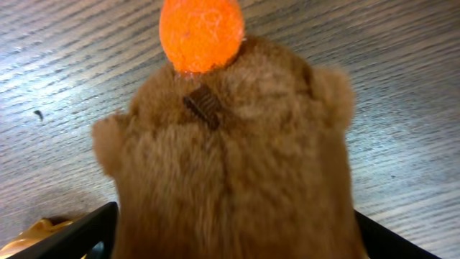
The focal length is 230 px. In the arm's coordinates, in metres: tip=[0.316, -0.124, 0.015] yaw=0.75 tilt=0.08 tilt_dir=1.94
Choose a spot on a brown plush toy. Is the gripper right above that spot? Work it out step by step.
Brown plush toy: pixel (221, 154)
Where the gripper would land: (226, 176)
Offset right in the picture ~ -0.003 m
Offset up in the picture ~ 0.032 m
Picture right, in the arm's axes = (cos(yaw), sin(yaw)) = (cos(0.75), sin(0.75)) = (0.732, 0.682)
Picture up, in the arm's axes = (-sin(yaw), cos(yaw)) = (-0.682, 0.732)
Move = offset right * picture right + offset up * picture up = -0.003 * (0.732, 0.682) + 0.032 * (-0.682, 0.732) = (-0.024, 0.021) m
Target = tip + move = (0.316, -0.124) + (-0.024, 0.021) = (0.292, -0.103) m
Distance to move = sqrt((-0.024)**2 + 0.021**2) = 0.032 m
Lined up (within 0.02 m)? 0.032 >= 0.02, so no
